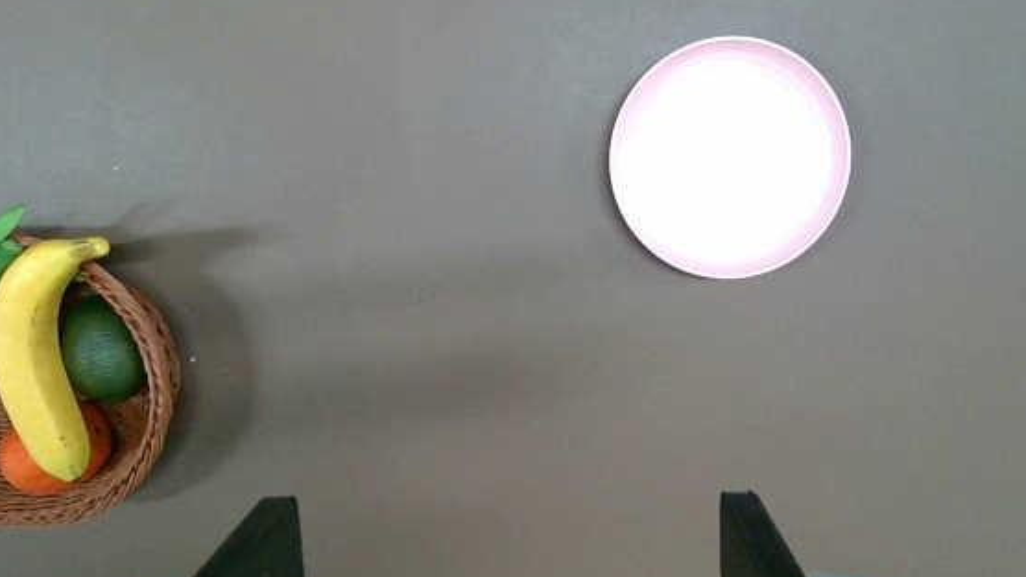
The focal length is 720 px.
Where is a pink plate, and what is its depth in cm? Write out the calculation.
Position in the image: (727, 157)
Opposite edges: (609, 158), (851, 158)
Apparent size = 851 − 609 = 242 px
Real size ≈ 19.6 cm
Distance = focal length × real size / apparent size = 720 × 19.6 / 242 = 58.3 cm
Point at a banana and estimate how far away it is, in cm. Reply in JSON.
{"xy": [34, 345], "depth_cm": 52.9}
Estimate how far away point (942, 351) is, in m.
0.617
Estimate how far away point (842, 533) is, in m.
0.642
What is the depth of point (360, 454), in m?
0.643
